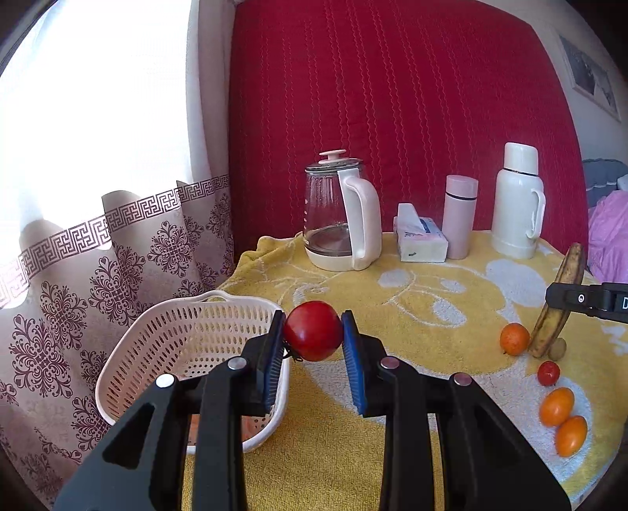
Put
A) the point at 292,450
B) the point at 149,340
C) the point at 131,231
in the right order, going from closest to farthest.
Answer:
the point at 292,450
the point at 149,340
the point at 131,231

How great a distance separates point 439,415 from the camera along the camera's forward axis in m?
0.061

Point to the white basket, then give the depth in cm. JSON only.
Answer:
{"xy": [189, 322], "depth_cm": 23.9}

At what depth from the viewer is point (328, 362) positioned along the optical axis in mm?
240

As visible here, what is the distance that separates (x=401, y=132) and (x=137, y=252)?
35.71 inches

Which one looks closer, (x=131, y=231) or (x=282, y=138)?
(x=131, y=231)

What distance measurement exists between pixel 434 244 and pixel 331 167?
0.747 ft

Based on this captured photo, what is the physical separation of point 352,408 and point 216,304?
0.569ft

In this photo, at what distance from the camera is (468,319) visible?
0.262 meters

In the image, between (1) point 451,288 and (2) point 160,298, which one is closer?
(1) point 451,288

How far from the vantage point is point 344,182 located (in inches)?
14.34

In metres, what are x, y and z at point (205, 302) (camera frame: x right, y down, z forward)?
(-0.116, 0.048, 0.243)

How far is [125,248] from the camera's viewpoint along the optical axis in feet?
1.446

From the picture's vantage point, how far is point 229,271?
80.9cm

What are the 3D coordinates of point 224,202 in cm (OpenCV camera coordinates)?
(-33.5, -21.1, 87.1)

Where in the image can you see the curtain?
[99, 256]

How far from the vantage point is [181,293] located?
0.568 meters

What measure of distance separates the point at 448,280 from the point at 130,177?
69.1 centimetres

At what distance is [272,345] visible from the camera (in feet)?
0.307
